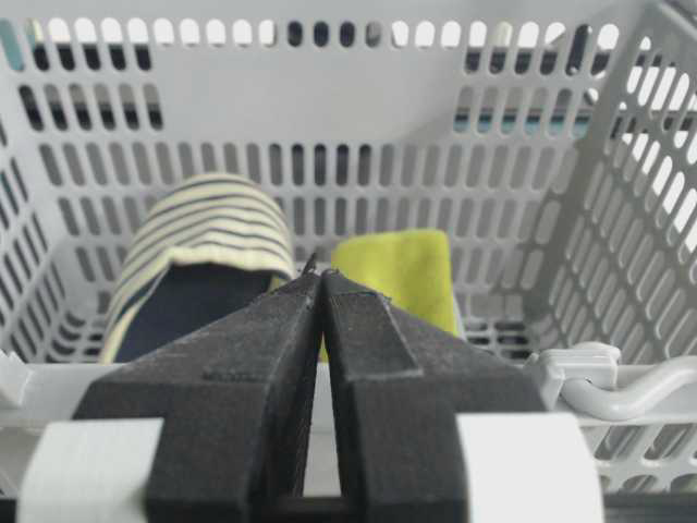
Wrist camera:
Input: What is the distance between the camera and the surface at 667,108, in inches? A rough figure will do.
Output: 15 inches
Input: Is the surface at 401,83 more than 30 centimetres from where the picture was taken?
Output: yes
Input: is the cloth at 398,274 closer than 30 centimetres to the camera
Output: no
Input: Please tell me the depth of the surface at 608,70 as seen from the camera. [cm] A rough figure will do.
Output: 45 centimetres
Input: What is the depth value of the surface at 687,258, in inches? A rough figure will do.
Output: 15 inches
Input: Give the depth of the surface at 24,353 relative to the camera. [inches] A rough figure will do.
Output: 18 inches
